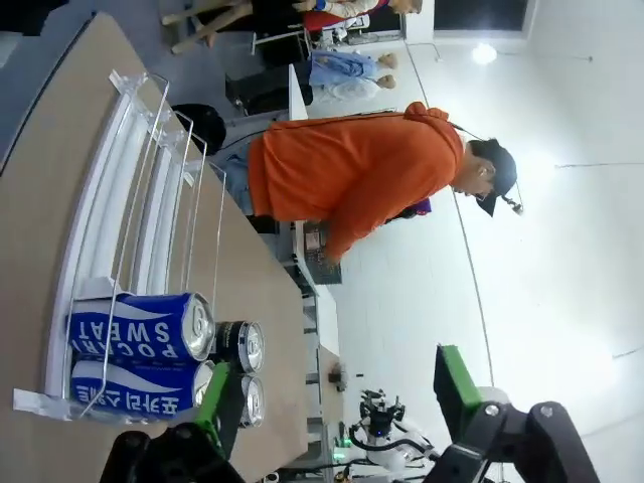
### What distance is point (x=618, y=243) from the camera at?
Somewhere near 3.687 meters.

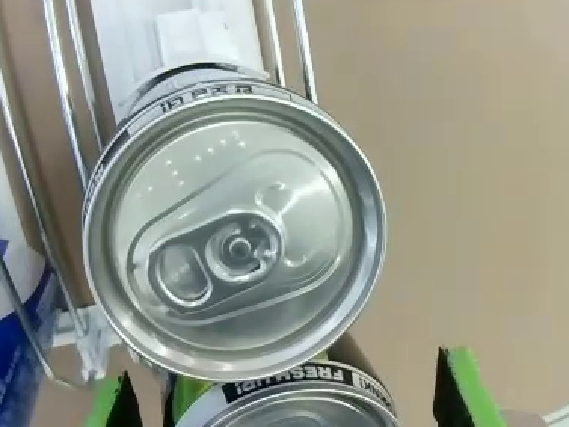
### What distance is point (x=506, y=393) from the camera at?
Somewhere near 0.319 meters.

